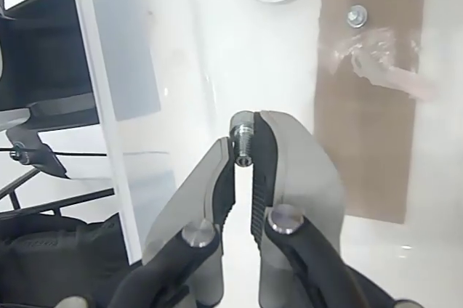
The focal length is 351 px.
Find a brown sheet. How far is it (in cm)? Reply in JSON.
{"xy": [375, 148], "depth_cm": 22.5}
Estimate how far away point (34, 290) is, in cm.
78.6
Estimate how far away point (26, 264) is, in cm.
78.8
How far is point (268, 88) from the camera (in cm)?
24.5
